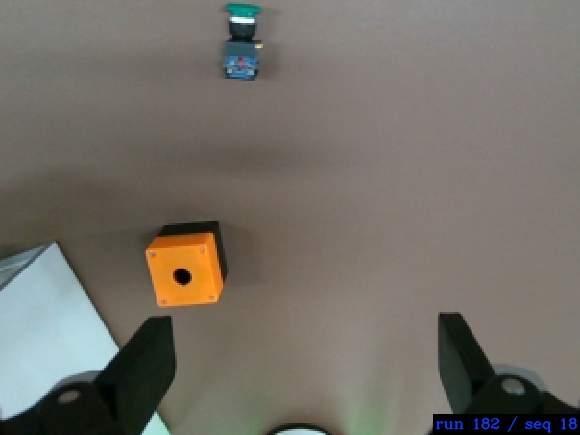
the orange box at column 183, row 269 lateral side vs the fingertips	left
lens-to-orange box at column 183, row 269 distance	53 cm
